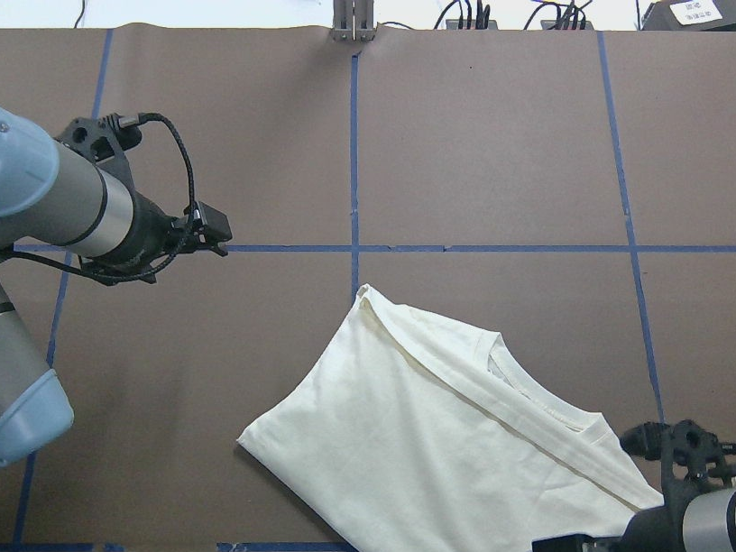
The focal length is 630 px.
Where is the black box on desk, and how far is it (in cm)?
(659, 15), 112.1 cm
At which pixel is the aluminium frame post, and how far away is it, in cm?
(353, 20), 99.0 cm
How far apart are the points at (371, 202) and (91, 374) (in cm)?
45.2
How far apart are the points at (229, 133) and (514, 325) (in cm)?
52.0
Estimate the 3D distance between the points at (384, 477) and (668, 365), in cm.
40.7
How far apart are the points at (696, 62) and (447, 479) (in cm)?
79.4
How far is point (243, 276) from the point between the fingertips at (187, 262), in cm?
16.4
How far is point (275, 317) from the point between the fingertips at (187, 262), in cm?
16.8
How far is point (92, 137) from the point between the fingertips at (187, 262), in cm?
18.4
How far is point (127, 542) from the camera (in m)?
0.76
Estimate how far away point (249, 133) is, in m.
0.97
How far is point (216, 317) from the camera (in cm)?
85.9
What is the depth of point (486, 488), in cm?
76.9
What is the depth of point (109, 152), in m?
0.58
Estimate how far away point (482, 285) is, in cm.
88.4
